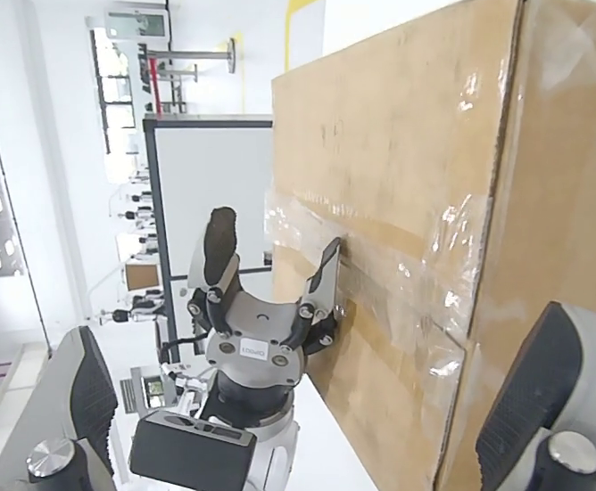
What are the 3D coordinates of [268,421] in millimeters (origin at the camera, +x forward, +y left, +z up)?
(338, 25, -144)

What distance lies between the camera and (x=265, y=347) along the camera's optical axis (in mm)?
302

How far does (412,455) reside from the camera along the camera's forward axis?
0.213 meters

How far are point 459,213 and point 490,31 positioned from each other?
6.7 cm

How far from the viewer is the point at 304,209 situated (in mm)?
356

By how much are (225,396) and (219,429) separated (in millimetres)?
79

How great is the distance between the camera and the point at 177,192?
0.955 m

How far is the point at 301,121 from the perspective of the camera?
35.3 cm

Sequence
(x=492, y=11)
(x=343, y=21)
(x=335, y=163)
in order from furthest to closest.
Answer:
1. (x=343, y=21)
2. (x=335, y=163)
3. (x=492, y=11)

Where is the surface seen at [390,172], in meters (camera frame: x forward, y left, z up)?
(0.225, -0.047, 0.035)

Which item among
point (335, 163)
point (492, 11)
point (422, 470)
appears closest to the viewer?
point (492, 11)

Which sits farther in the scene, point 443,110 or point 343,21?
point 343,21

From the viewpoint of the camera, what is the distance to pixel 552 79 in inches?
5.92

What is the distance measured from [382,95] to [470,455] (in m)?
0.182

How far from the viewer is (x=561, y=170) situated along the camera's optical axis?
16.2cm

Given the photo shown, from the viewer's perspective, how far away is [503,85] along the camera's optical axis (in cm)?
14.9

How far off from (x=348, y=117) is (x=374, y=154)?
42 millimetres

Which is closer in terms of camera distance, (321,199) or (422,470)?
(422,470)

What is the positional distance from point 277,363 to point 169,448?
0.097 meters

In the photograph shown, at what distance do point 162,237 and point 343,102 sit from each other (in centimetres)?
77.2

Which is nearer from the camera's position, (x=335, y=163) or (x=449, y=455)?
(x=449, y=455)

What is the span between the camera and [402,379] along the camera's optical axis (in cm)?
22.3

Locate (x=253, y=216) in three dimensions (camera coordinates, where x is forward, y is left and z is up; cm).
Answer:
(103.6, 10.9, 5.6)
